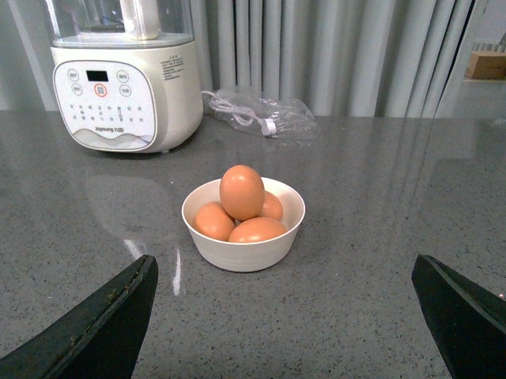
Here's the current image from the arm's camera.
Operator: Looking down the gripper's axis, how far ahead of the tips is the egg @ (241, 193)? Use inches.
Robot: Approximately 7 in.
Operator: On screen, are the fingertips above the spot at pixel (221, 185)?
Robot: No.
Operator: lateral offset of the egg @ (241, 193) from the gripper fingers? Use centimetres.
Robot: 2 cm to the left, roughly.
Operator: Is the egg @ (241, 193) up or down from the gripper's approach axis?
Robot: Shift down.
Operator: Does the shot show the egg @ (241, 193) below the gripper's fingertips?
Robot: No.
